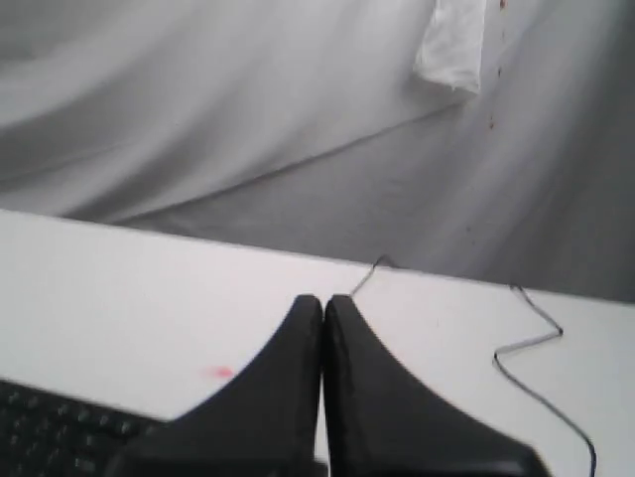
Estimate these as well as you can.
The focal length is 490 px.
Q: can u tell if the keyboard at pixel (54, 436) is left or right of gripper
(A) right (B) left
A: B
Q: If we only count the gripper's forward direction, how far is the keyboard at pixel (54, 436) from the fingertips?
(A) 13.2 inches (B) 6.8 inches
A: B
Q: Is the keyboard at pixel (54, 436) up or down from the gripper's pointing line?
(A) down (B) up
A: A
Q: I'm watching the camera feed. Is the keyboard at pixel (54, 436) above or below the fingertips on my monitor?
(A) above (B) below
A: B
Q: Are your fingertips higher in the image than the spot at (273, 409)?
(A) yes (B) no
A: A
